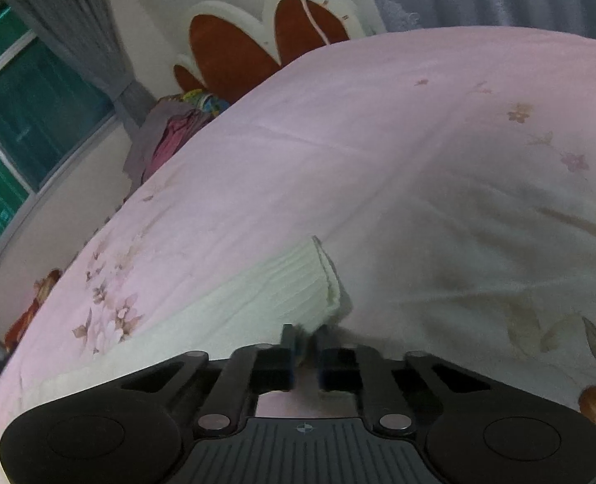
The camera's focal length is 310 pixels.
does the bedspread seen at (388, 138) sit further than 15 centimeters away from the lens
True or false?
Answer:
True.
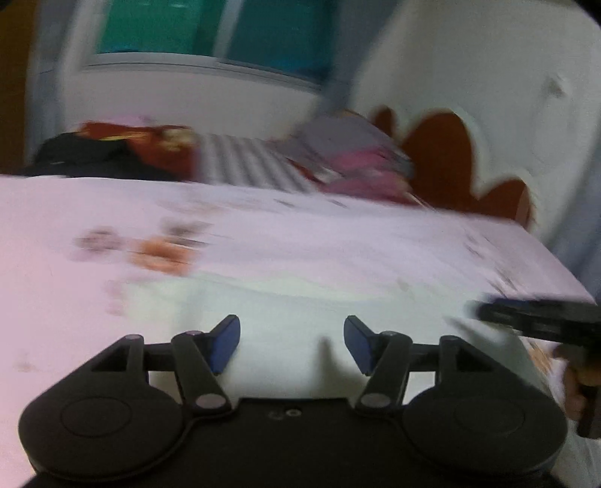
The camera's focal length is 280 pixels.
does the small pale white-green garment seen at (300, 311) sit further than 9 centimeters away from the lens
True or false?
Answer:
True.
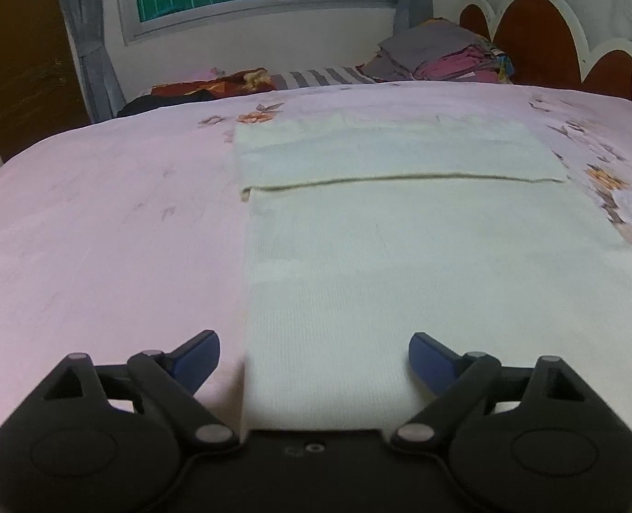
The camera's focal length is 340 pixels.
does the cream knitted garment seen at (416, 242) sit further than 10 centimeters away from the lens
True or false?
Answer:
True.
